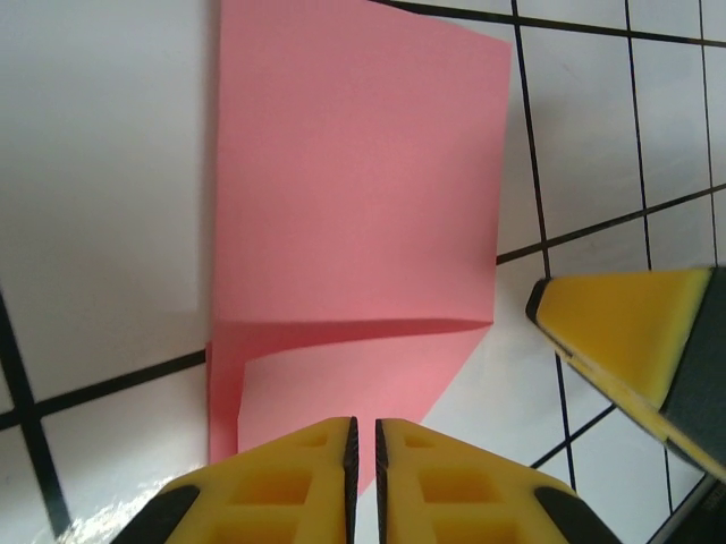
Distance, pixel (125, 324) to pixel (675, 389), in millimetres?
133 mm

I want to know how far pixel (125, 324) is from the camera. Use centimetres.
11.3 cm

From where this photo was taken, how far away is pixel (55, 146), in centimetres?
10.4 cm

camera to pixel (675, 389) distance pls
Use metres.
0.102 m

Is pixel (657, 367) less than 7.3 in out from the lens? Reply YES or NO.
YES

